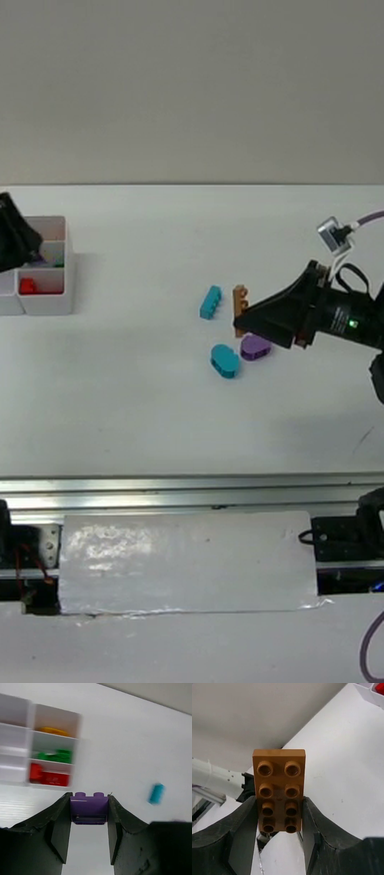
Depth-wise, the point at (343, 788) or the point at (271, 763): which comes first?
point at (271, 763)
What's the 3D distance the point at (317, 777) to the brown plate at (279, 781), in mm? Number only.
498
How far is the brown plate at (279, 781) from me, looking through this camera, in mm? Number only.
128
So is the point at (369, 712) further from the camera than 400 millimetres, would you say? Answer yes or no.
Yes.
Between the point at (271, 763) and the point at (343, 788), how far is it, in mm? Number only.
439
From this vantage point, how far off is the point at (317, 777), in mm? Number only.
617
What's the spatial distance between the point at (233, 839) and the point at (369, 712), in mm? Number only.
624
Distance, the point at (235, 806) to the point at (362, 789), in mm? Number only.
541
